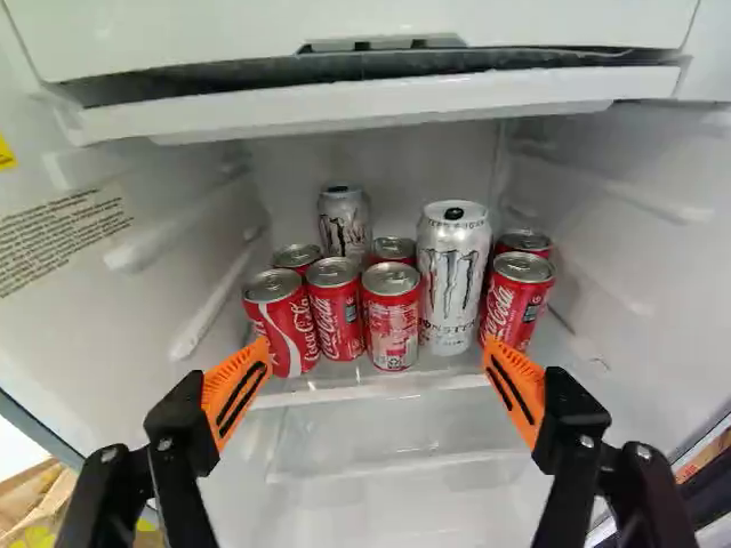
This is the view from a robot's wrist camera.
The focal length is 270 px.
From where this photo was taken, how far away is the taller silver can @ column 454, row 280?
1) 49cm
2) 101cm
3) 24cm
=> 3
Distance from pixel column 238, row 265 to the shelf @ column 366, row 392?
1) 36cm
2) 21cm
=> 2
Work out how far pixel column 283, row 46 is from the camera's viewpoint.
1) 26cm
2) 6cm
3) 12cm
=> 3
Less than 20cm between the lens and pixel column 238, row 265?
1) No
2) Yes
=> 1
